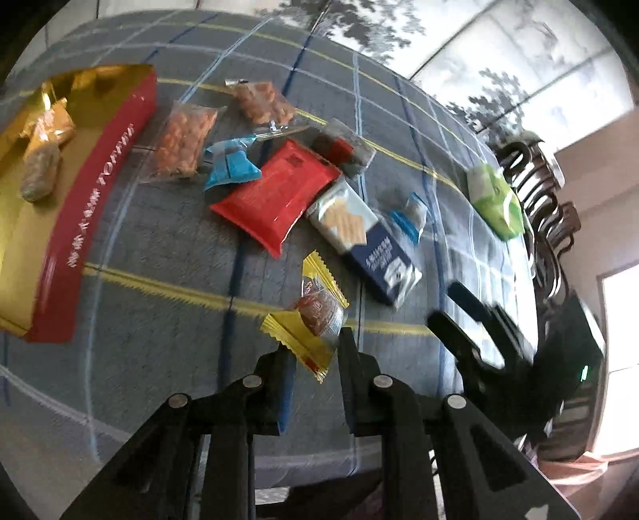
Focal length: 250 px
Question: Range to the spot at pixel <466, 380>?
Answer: ~153 mm

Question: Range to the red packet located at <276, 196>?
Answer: ~179 mm

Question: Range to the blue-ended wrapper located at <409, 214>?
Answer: ~242 mm

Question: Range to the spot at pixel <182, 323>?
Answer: ~142 mm

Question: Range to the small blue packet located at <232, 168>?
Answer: ~164 mm

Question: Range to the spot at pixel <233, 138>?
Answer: ~193 mm

